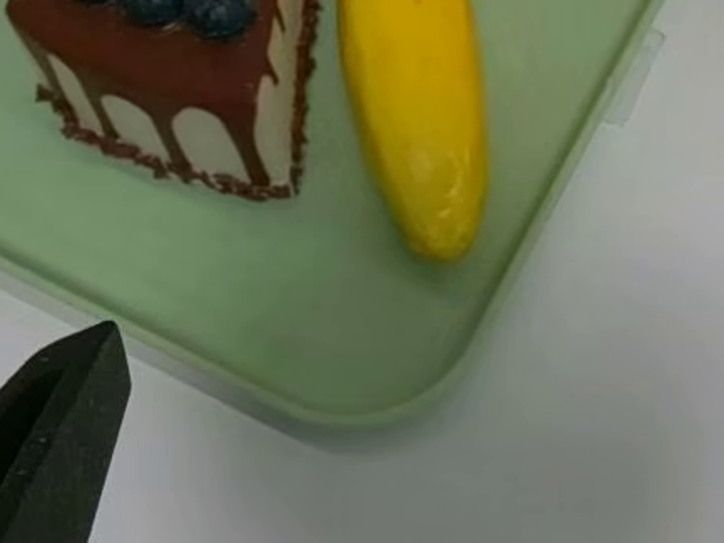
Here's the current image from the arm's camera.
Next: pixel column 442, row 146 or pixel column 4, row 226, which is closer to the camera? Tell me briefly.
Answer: Pixel column 442, row 146 is nearer the lens.
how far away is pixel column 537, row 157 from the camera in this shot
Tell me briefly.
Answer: Maybe 289 millimetres.
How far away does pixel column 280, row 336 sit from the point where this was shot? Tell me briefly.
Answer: 279 millimetres from the camera.
